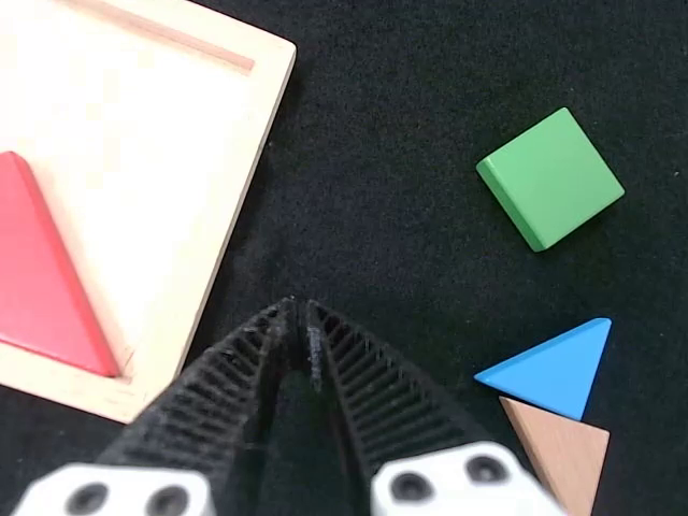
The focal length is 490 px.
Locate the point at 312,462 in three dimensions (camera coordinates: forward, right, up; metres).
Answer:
(0.146, -0.008, -0.063)

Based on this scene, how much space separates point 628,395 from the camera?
0.163 metres

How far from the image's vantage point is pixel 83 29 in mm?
154

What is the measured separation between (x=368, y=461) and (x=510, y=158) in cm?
11.4

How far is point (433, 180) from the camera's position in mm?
165

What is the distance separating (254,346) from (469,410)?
0.079m

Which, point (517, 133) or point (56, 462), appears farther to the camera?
point (517, 133)

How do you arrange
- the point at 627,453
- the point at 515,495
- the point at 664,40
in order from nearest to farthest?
the point at 515,495 < the point at 627,453 < the point at 664,40

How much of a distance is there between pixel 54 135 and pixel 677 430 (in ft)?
0.728

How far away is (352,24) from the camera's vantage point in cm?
17.0

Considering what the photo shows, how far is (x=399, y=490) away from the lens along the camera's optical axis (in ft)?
0.253

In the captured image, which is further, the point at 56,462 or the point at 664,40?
the point at 664,40

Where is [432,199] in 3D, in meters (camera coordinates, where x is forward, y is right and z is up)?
(0.164, 0.032, 0.017)

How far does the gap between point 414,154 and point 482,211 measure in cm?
3.0

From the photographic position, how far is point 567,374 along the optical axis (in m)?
0.154

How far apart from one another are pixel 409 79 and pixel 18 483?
171 millimetres

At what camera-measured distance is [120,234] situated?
14.7cm

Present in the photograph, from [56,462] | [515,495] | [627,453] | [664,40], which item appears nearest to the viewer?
[515,495]

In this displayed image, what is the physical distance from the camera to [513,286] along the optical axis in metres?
0.163

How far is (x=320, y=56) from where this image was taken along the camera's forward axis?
0.166 m

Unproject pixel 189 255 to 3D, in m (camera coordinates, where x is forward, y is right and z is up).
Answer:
(0.145, -0.044, -0.001)

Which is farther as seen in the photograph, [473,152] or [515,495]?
[473,152]

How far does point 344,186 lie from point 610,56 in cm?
11.3
